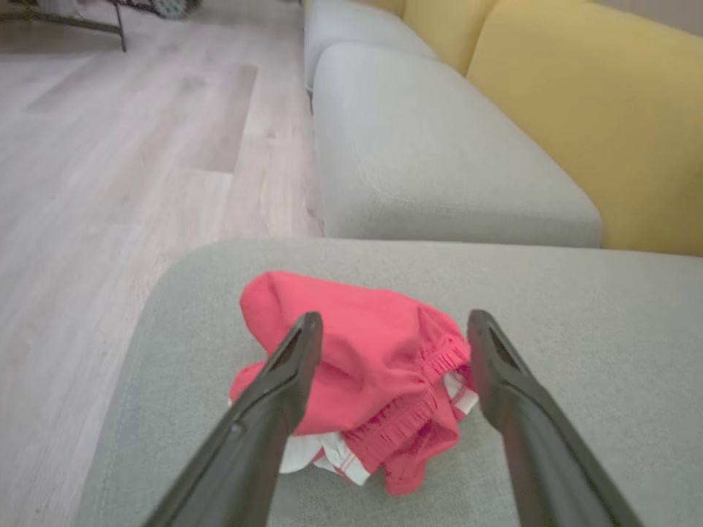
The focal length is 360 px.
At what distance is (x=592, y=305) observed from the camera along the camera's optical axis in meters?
0.466

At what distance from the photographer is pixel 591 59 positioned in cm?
84.1

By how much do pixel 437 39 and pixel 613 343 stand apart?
1744 mm

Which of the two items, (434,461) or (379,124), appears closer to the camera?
(434,461)

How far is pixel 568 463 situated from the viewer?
0.064 meters

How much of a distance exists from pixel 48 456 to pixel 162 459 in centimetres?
45.3

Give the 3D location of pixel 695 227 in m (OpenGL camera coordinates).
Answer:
(0.711, 0.075, -0.676)

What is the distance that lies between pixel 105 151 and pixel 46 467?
0.972 metres

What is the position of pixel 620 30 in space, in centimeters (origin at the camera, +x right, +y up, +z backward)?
(64.5, 56.4, -79.9)

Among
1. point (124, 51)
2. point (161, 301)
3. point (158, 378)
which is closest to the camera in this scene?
point (158, 378)

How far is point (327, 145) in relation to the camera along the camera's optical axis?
93.9cm

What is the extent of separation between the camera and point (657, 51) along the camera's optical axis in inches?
27.17

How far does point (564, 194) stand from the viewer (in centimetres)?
76.3

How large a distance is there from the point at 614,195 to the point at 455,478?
75.4cm

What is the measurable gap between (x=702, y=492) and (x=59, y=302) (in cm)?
103.5

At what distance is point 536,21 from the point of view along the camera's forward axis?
1.070 m

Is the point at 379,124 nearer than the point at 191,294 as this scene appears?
No

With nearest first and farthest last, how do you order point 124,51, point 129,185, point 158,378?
point 158,378 < point 129,185 < point 124,51

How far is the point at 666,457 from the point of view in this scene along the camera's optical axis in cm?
31.6

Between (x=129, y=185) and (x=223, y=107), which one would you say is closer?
(x=129, y=185)

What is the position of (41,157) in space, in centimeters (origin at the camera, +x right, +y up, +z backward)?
(-90.1, 31.1, -113.9)

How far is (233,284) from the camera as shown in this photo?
419 millimetres

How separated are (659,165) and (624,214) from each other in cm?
11.4
